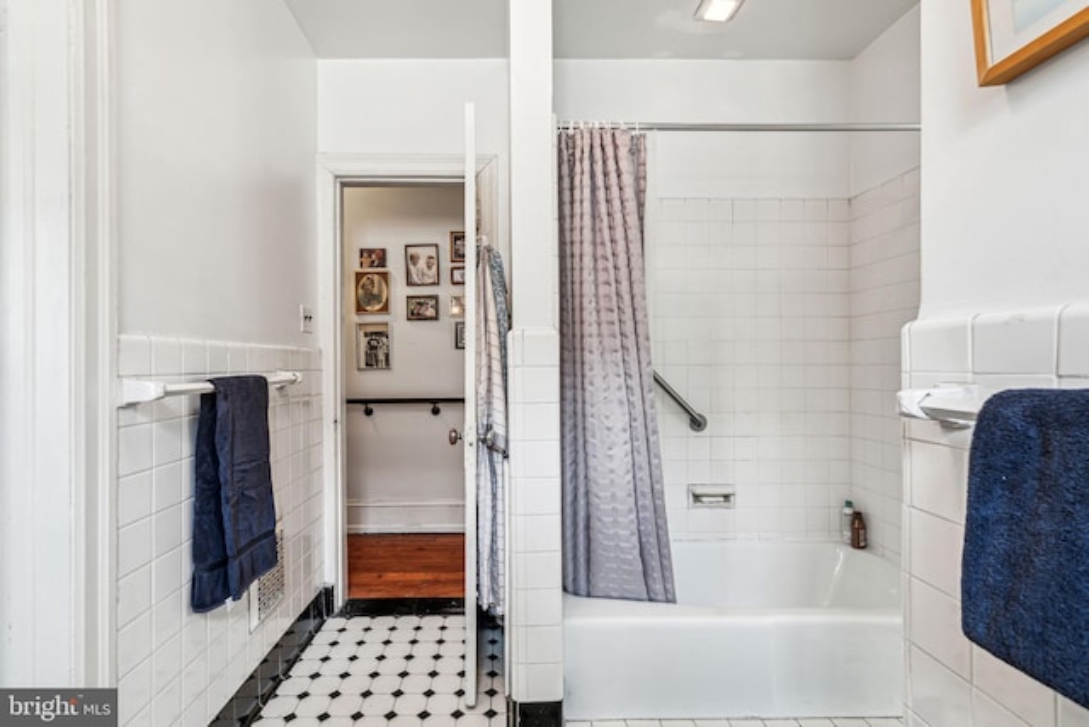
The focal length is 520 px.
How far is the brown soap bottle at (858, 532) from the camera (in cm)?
220.9
